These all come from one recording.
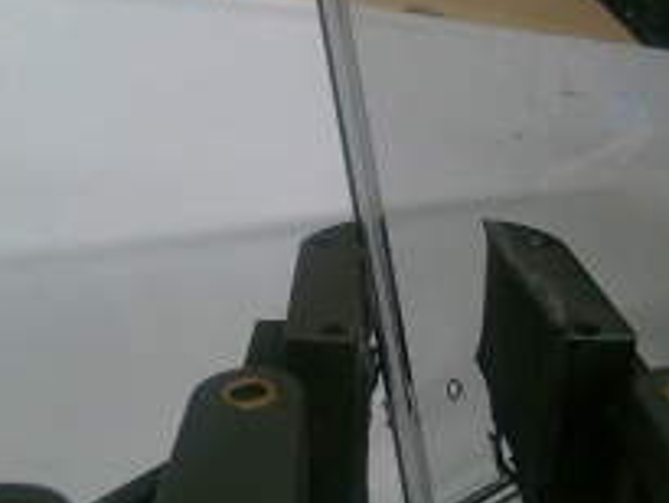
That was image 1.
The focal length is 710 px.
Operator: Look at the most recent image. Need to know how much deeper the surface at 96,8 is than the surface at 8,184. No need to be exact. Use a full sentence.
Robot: From the viewpoint, the surface at 96,8 is farther than the surface at 8,184 by approximately 6 cm.
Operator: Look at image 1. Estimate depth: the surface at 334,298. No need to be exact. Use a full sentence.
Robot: Judging by eye, the surface at 334,298 is 9 cm from the camera.
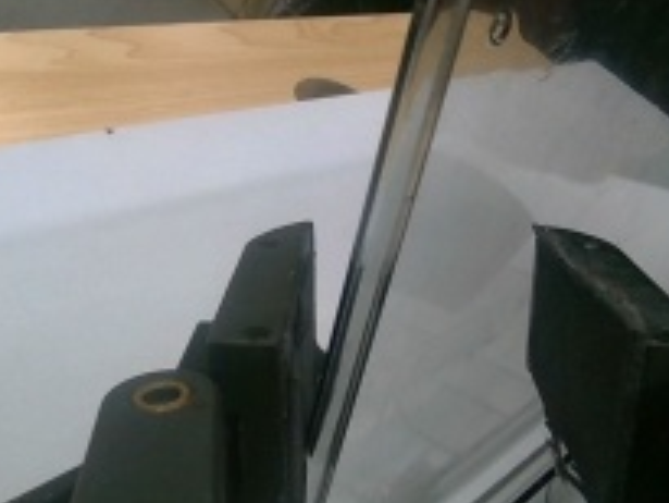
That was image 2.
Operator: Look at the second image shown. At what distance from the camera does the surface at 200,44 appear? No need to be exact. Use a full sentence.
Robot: The surface at 200,44 is at a depth of 39 cm.
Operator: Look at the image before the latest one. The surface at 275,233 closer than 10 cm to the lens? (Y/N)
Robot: N
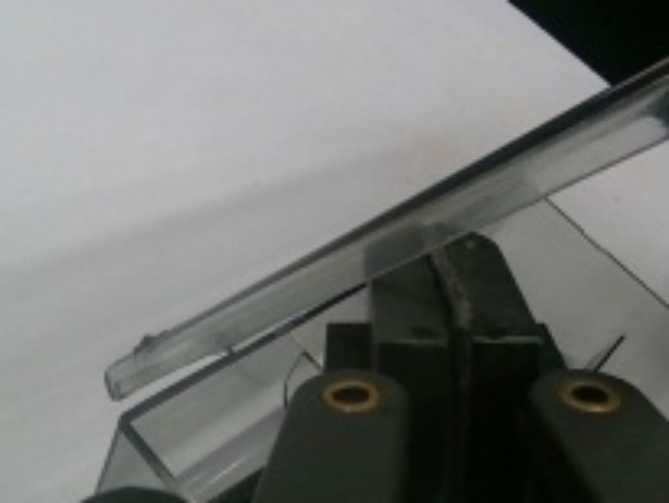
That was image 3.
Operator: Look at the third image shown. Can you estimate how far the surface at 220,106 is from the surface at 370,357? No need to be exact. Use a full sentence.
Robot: The distance separating the surface at 370,357 and the surface at 220,106 is roughly 23 cm.
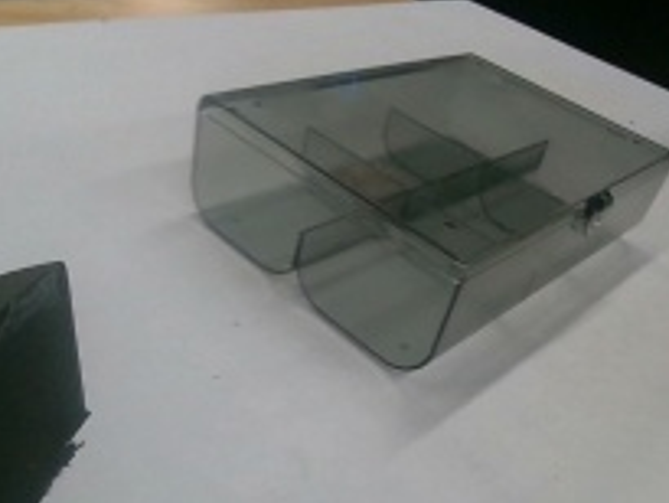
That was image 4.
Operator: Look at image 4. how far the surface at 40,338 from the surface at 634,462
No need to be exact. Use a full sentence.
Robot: The Euclidean distance from the surface at 40,338 to the surface at 634,462 measures 20 cm.
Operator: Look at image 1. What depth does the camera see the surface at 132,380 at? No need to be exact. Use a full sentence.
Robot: The distance from the camera to the surface at 132,380 comes out to 14 cm.
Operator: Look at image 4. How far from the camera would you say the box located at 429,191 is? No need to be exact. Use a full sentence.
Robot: The box located at 429,191 has a depth from the camera of 29 cm.
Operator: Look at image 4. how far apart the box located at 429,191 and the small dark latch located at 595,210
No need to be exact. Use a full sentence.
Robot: The estimated distance from the small dark latch located at 595,210 to the box located at 429,191 is 7 cm.
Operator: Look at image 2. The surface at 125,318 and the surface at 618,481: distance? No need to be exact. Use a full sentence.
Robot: As the crow flies, the surface at 125,318 to the surface at 618,481 is 17 cm.
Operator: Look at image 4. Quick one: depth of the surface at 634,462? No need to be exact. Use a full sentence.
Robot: The z-distance from the camera to the surface at 634,462 is 22 cm.
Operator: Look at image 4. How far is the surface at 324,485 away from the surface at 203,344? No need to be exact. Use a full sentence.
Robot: The segment joining the surface at 324,485 and the surface at 203,344 has a length of 6 cm.
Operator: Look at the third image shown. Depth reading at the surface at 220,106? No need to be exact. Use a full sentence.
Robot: The distance between the lens and the surface at 220,106 is 29 cm.
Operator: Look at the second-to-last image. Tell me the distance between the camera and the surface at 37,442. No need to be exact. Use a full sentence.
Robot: From where the picture was taken, the surface at 37,442 is about 17 cm away.
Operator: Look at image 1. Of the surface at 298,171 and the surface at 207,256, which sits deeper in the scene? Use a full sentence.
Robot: Between the surface at 298,171 and the surface at 207,256, the object deeper in the scene is the surface at 298,171.
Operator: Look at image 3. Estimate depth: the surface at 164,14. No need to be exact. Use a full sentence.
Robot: Measured from the camera, the surface at 164,14 is 33 cm away.
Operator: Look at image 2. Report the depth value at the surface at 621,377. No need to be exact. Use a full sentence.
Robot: The estimated depth of the surface at 621,377 from the camera is 8 cm.
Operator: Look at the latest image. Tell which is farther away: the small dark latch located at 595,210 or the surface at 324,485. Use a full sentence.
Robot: Looking at the small dark latch located at 595,210 and the surface at 324,485, the one further back is the small dark latch located at 595,210.
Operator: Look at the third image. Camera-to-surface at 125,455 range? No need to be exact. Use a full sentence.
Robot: The scene depth at the surface at 125,455 is 12 cm.
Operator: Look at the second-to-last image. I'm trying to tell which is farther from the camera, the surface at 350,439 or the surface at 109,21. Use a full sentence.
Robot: Depth comparison of the surface at 350,439 and the surface at 109,21: the farther is the surface at 109,21.
